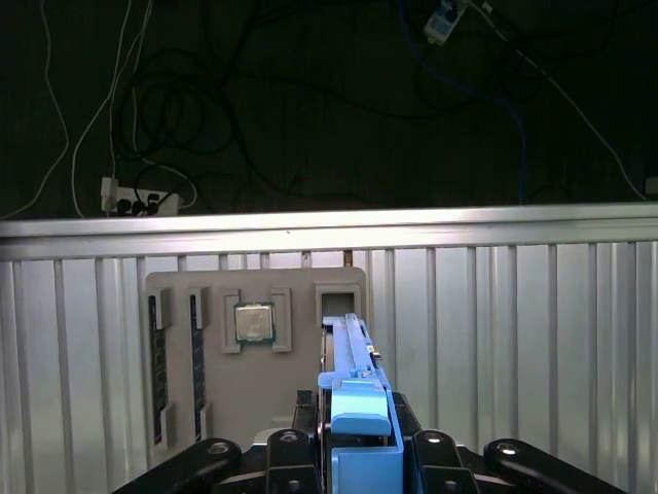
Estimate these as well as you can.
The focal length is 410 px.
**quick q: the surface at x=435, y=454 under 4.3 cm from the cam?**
No

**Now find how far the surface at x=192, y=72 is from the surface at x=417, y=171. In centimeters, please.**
72.7 cm

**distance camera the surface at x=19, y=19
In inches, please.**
46.6 in

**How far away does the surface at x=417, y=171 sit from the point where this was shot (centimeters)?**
121.6 cm

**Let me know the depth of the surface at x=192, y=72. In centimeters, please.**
119.0 cm

